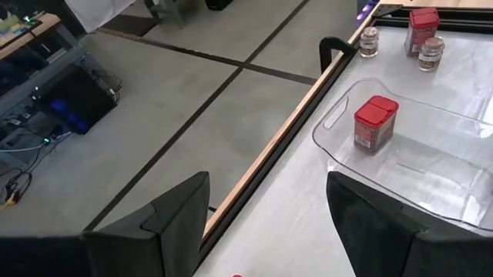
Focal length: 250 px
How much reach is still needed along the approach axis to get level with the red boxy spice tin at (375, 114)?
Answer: Around 30.8 centimetres.
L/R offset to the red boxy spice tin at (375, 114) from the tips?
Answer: 20.1 centimetres to the right.
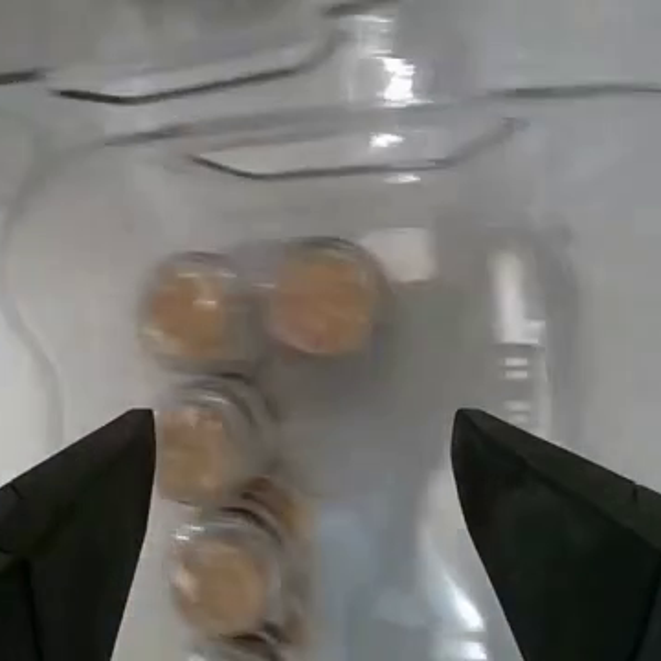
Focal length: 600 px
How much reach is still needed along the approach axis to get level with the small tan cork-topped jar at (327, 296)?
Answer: Around 8.3 centimetres.
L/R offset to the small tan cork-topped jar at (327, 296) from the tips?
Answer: 1.2 centimetres to the right.
